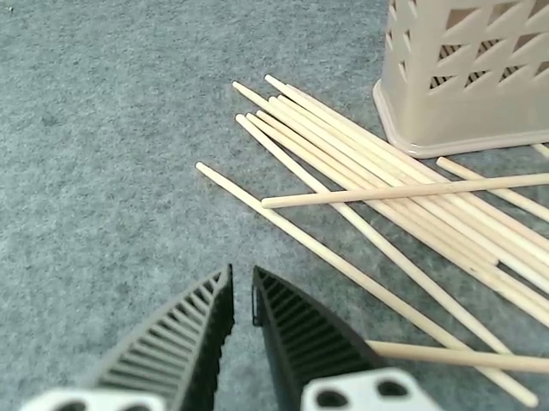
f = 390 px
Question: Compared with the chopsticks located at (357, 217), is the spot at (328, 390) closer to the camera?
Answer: yes

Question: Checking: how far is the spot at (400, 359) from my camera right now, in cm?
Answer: The camera is 15.8 cm from the spot at (400, 359).

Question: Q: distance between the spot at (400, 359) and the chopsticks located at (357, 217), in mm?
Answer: Looks like 67 mm.

